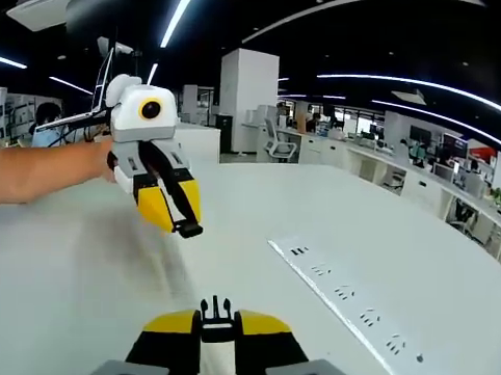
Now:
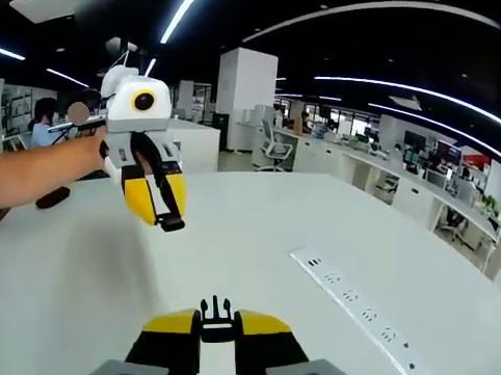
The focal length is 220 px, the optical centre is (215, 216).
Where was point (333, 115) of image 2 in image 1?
[337, 114]
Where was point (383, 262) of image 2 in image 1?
[388, 251]
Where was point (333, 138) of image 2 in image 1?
[337, 135]
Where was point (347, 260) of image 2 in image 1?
[343, 249]
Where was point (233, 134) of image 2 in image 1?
[237, 136]
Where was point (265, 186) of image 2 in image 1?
[255, 175]
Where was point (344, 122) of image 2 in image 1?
[349, 120]
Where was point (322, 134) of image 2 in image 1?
[326, 132]
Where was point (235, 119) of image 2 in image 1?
[239, 121]
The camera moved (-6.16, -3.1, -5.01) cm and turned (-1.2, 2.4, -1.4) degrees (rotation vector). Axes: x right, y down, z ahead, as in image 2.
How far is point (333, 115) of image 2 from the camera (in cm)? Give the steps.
In image 1: (337, 114)
Lens distortion: too large to triangulate
Depth by eye ≈ 451.6 cm
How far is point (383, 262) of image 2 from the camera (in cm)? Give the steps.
In image 1: (388, 251)
Lens distortion: too large to triangulate
Depth by eye ≈ 31.7 cm
